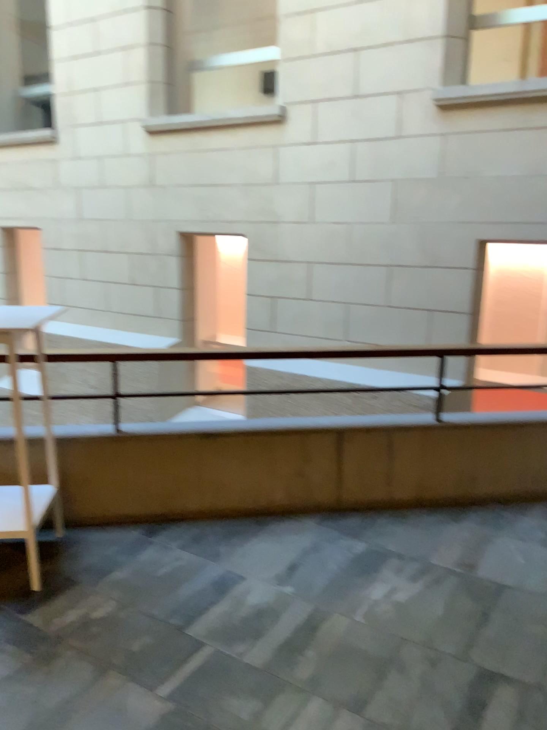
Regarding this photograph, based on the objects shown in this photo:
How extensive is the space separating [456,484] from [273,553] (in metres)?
1.27

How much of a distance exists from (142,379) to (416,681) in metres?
1.93

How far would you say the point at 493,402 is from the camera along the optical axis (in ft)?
12.1

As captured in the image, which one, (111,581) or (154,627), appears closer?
(154,627)

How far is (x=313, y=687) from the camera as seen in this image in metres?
2.12

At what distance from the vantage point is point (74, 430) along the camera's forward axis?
314 centimetres

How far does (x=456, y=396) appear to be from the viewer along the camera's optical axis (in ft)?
12.1

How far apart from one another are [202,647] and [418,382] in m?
1.93

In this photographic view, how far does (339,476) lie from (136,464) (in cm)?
113

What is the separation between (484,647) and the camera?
2.35 metres

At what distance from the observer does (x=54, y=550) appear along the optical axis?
2941 millimetres

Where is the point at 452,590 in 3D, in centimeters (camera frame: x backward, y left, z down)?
(-270, -81, 104)

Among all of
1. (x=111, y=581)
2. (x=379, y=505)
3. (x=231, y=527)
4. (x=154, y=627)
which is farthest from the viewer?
(x=379, y=505)

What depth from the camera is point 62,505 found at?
10.5ft

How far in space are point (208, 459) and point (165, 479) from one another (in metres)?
0.25

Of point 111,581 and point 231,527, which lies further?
point 231,527

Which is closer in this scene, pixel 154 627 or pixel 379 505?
pixel 154 627

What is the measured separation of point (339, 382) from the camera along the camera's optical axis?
3.43m

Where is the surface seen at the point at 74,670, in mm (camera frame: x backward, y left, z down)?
(-2166, 709, 1119)

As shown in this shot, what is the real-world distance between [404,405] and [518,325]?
0.86 m

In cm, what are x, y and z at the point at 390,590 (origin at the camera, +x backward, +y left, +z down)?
(-269, -52, 103)

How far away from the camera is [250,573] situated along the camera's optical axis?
278 centimetres

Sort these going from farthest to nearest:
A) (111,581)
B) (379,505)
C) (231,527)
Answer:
(379,505)
(231,527)
(111,581)
